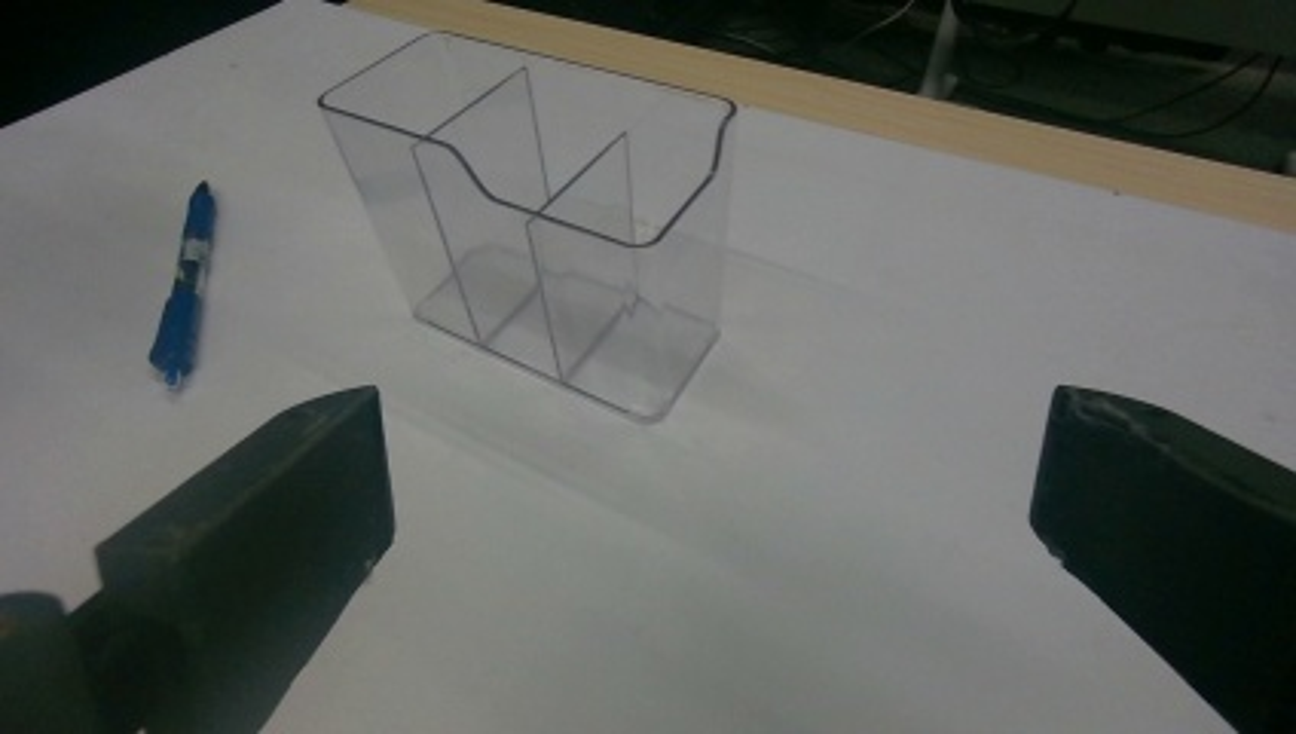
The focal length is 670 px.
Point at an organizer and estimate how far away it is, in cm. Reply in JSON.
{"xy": [536, 163], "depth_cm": 25.2}
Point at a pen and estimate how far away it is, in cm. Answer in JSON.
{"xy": [178, 328], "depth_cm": 28.2}
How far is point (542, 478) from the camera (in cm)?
23.7
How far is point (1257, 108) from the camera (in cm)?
150.0
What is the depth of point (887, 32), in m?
1.813
